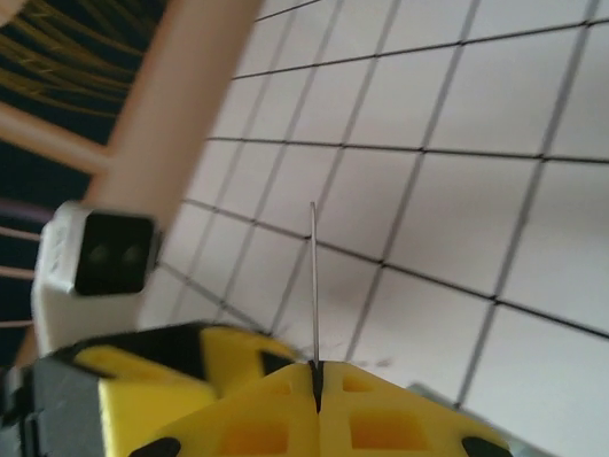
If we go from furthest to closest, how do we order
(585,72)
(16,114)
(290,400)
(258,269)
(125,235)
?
(16,114) → (258,269) → (585,72) → (125,235) → (290,400)

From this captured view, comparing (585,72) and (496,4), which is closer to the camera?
(585,72)

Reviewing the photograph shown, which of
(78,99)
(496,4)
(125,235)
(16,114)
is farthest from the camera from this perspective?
(78,99)

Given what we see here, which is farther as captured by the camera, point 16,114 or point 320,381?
point 16,114

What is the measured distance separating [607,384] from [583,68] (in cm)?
20.0

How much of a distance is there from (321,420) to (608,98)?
30.3 centimetres

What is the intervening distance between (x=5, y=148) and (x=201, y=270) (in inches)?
12.21

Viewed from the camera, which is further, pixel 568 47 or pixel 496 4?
pixel 496 4

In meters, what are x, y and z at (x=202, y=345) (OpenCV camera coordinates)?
(-0.052, 0.059, 0.230)

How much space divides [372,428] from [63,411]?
13.3 centimetres

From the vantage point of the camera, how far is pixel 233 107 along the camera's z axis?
66.2 centimetres

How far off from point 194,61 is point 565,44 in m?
0.565

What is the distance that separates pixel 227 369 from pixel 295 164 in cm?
31.5

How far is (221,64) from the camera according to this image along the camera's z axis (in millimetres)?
742

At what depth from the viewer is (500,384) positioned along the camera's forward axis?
274 millimetres

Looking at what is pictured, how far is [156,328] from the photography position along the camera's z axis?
230 millimetres

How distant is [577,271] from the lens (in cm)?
26.2

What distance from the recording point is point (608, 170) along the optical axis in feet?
0.872

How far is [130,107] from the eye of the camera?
2.231 ft

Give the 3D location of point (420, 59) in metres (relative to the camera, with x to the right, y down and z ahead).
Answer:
(0.106, -0.155, 0.411)

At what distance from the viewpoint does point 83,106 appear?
0.644 m

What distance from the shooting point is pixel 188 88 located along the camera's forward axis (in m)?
0.724

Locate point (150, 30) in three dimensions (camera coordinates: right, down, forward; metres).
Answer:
(-0.233, -0.299, 0.680)
